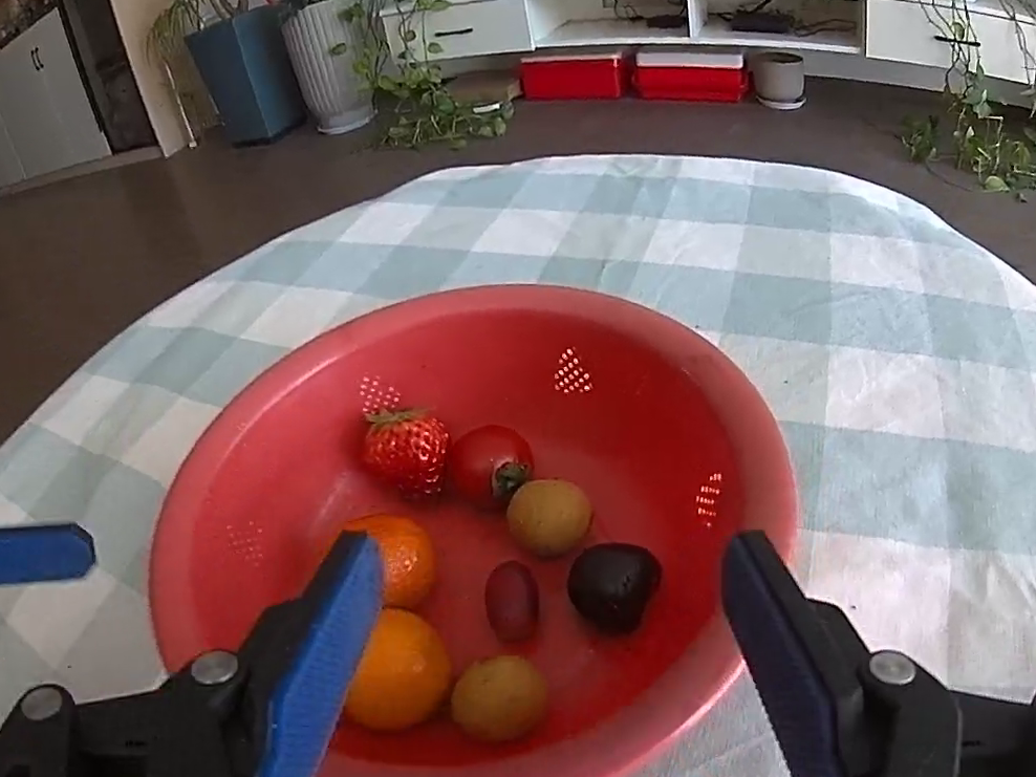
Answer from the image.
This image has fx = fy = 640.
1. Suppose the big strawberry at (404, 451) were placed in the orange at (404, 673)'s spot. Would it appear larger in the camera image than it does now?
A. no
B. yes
B. yes
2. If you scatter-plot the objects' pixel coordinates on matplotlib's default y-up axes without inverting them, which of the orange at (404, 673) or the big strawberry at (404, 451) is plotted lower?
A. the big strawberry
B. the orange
A. the big strawberry
